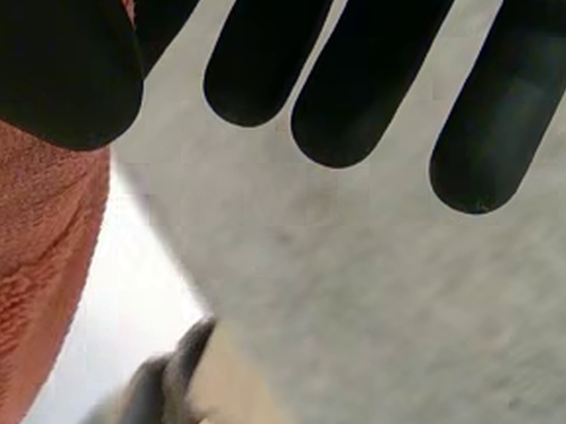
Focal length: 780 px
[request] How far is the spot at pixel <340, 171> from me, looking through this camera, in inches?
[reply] Around 27.6 inches.
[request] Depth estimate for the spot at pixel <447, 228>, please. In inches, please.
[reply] The camera is 27.1 inches from the spot at pixel <447, 228>.
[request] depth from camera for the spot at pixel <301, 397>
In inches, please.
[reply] The depth is 30.0 inches.
